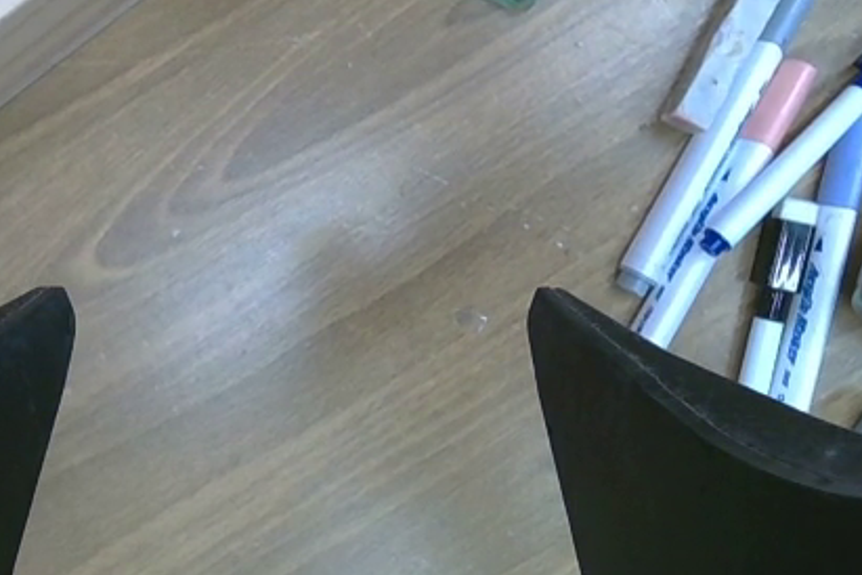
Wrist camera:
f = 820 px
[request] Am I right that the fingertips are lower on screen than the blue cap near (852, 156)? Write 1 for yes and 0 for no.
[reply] 1
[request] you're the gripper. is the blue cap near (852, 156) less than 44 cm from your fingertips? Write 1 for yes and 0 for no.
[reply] 1
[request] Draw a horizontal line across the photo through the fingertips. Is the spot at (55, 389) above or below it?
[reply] below
